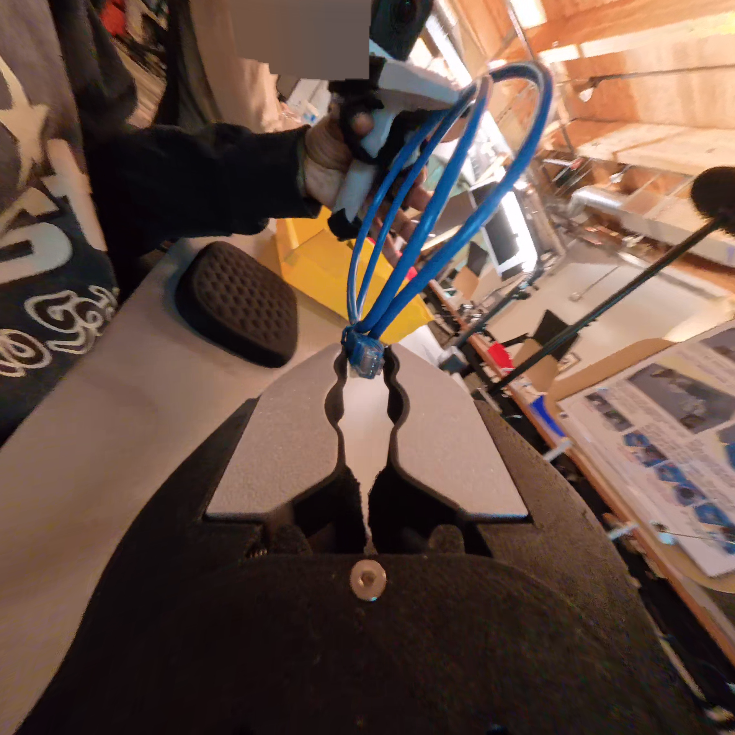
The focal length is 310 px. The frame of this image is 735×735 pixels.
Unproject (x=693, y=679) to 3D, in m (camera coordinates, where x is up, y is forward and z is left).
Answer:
(-1.223, 1.210, -1.280)

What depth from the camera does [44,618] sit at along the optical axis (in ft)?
0.37

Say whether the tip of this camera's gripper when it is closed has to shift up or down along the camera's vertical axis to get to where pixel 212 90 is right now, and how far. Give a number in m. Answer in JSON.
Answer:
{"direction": "up", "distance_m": 0.679}

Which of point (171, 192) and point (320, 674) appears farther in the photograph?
point (171, 192)

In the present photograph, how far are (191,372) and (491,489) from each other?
233mm

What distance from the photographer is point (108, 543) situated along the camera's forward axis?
139mm

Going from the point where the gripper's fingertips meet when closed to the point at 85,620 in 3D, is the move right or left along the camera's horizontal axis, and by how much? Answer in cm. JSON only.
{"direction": "left", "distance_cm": 4.4}

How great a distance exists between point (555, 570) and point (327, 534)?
197 mm

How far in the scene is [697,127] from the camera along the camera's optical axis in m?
3.01

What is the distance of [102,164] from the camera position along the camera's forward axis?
248mm

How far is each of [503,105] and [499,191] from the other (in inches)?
216.19

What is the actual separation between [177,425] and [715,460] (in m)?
0.64

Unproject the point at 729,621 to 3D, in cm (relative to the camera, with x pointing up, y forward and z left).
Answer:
(-122.7, 149.2, -175.0)

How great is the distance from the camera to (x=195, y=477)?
0.231 feet

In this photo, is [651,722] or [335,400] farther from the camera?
[335,400]

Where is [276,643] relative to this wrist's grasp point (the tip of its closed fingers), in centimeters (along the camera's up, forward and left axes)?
(-4.7, -10.2, 1.2)

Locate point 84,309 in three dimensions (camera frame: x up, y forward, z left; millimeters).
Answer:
(35, 185, 170)

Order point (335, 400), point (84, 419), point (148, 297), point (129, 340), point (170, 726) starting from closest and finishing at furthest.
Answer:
1. point (170, 726)
2. point (335, 400)
3. point (84, 419)
4. point (129, 340)
5. point (148, 297)

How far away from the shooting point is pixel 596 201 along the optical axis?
3.79 meters

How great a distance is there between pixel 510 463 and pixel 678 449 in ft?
1.83

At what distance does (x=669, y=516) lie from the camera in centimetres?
40.9

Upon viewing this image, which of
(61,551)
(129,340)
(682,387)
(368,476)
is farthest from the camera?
(682,387)

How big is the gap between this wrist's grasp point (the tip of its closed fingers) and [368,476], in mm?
199

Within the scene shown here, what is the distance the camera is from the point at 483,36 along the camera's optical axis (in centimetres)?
397.1

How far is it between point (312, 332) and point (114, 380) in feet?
0.83

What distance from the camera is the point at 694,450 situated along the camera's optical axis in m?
0.43

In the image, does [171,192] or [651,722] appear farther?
[171,192]
